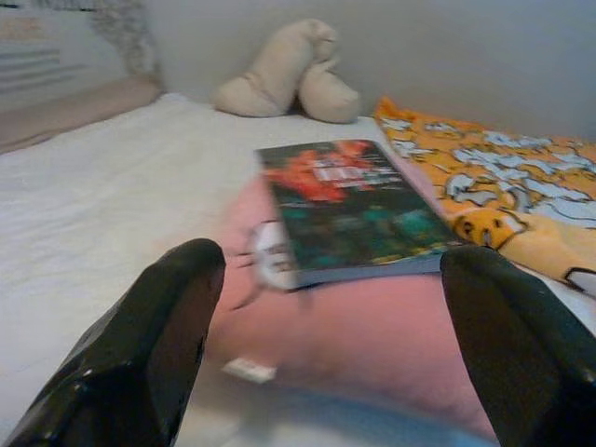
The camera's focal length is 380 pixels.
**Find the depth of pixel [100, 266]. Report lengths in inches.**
16.6

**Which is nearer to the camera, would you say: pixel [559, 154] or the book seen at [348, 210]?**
book seen at [348, 210]

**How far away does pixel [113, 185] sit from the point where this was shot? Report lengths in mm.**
628

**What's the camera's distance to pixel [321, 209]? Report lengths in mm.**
333

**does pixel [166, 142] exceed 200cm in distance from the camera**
nope

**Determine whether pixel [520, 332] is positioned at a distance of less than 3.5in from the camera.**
yep

